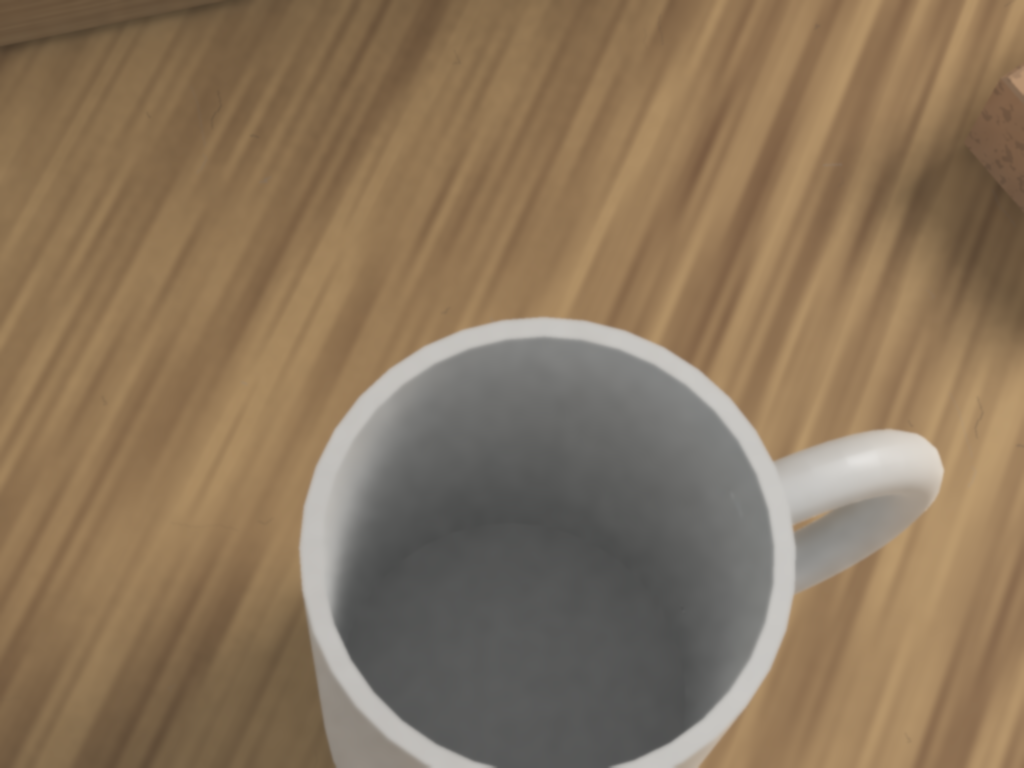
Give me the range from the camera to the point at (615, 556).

15.1 in.

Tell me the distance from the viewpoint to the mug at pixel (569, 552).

15.1 in.

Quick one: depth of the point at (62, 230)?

16.0 in.

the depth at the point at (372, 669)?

14.8 in.

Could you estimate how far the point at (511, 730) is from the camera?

14.7 in.

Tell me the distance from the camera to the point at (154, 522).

15.2 in.

